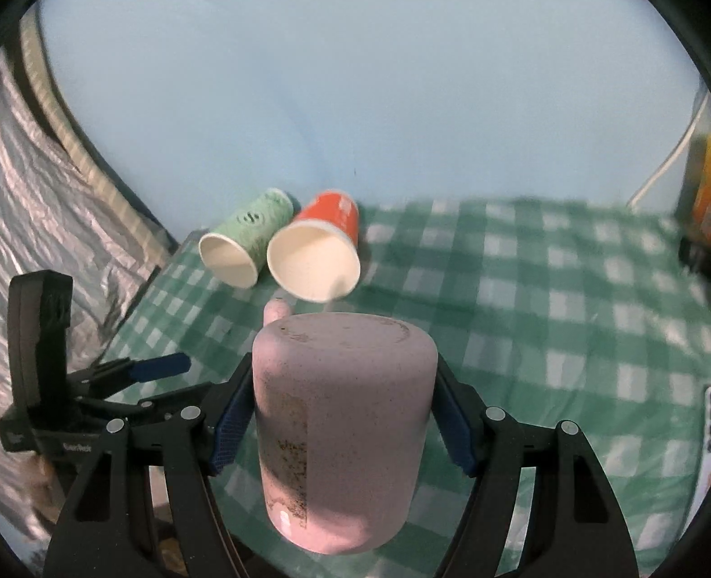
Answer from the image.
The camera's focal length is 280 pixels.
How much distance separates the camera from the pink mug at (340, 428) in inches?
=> ~2.9in
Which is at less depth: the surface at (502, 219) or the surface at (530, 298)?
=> The surface at (530, 298)
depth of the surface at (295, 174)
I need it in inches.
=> ~14.3in
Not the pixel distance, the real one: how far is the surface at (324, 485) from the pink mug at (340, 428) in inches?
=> ~0.9in
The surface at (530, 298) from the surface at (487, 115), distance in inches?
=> ~7.4in
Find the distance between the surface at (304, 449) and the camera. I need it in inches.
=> ~3.0in
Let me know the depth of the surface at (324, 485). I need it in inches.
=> ~2.9in
